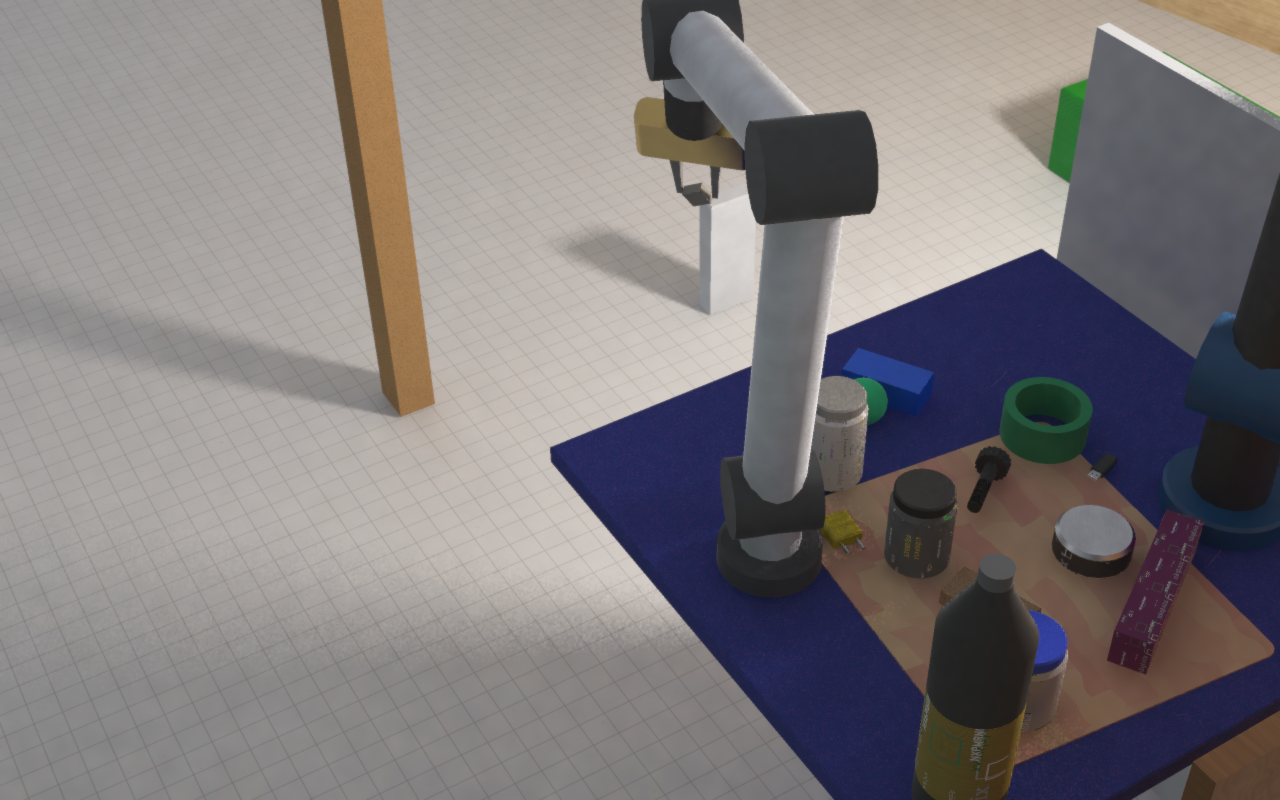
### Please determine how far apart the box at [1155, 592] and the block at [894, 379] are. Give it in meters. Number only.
0.43

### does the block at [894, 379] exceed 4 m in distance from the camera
No

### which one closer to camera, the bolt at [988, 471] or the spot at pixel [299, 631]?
bolt at [988, 471]

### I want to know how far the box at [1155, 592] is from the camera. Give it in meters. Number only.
1.69

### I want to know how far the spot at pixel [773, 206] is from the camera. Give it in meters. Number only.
1.35

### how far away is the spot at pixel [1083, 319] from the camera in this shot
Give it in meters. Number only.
2.12

